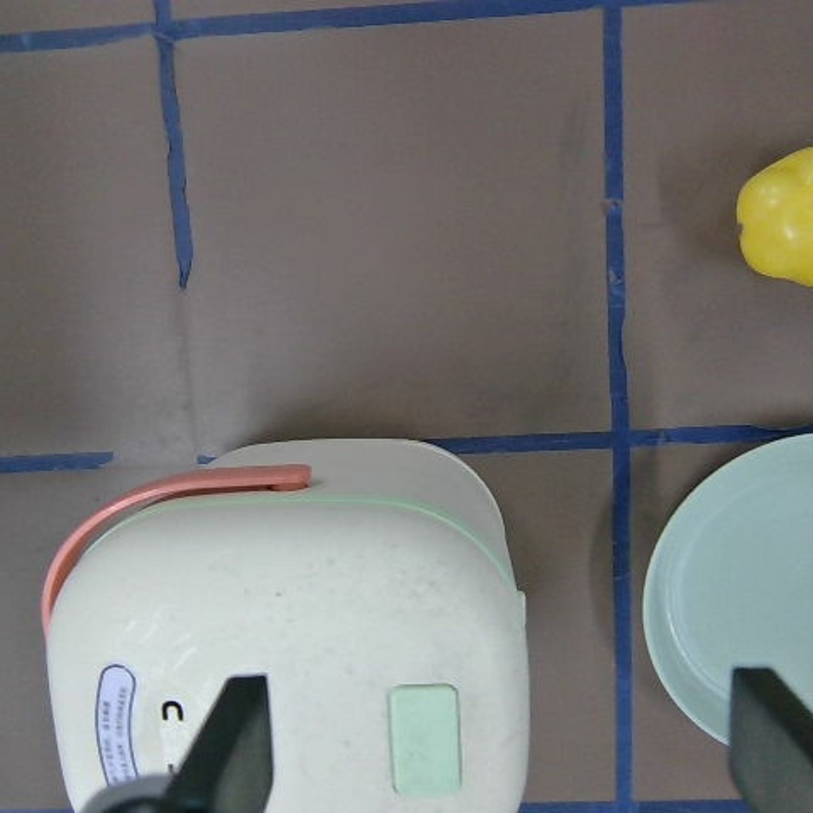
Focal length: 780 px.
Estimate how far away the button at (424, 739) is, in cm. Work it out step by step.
Actual size ≈ 2.6 cm
Edge pixels: (392, 741), (459, 738)
Apparent size = sqrt((459 - 392)^2 + (741 - 738)^2) = 67 px
Depth = focal length * actual size / apparent size = 780 * 2.6 / 67 = 30.3 cm
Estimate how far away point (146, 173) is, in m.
0.45
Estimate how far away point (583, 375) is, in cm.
45.3
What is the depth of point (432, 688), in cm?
29.2
